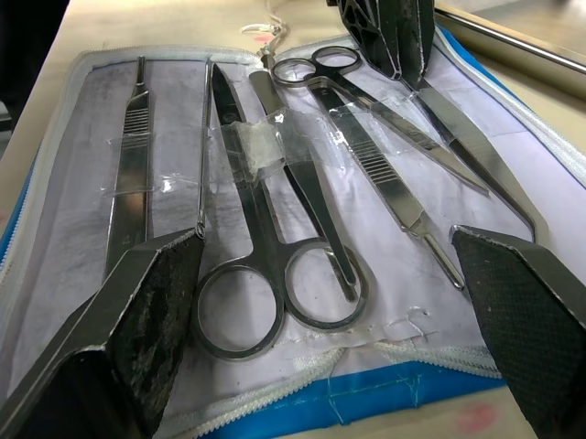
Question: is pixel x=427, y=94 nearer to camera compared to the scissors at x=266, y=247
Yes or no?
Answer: no

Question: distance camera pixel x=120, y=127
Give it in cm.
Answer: about 13.9 cm

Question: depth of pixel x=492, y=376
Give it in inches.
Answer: about 3.1 in

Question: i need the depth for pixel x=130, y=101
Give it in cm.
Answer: about 15.3 cm

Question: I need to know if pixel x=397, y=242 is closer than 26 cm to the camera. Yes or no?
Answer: yes

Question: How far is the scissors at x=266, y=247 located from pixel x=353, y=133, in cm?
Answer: about 6.1 cm

